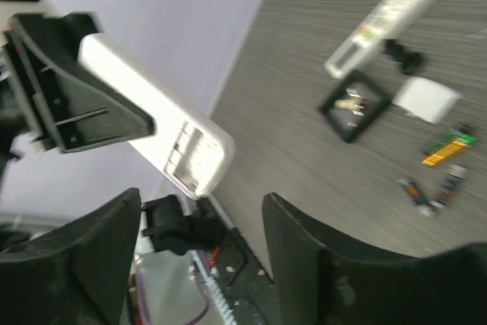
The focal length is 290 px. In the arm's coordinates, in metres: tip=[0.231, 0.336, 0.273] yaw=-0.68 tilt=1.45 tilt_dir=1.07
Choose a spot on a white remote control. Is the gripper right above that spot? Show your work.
White remote control: at (393, 15)
Spot straight below the gripper: (429, 249)
Error right in the picture ≈ 0.054 m (measured in the arm's xy plane; from this camera angle, the point appears left of the landing spot)
Error up in the picture ≈ 0.256 m
Picture right, in the arm's axes = (cos(yaw), sin(yaw)) = (cos(-0.68), sin(-0.68)) = (0.778, -0.629)
Picture up, in the arm's axes = (-sin(yaw), cos(yaw)) = (0.629, 0.778)
Move = error right × picture right + error up × picture up = 0.054 × (0.778, -0.629) + 0.256 × (0.629, 0.778) = (0.203, 0.165) m
Target = tip + move = (0.231, 0.336) + (0.203, 0.165) = (0.434, 0.501) m
Distance to move = √(0.203² + 0.165²) = 0.262 m
Lined up (within 0.02 m)? 0.262 ≥ 0.02, so no
